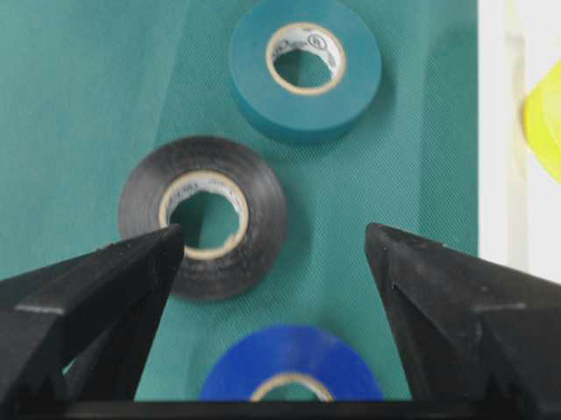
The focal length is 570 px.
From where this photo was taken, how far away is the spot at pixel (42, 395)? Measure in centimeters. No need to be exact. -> 8 cm
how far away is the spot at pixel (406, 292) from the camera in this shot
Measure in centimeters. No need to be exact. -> 12 cm
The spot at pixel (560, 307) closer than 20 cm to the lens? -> Yes
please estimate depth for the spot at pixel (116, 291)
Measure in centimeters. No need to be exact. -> 11 cm
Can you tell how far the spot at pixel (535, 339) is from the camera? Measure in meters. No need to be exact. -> 0.08 m
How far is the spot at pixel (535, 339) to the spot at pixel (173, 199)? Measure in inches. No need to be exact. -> 7 in
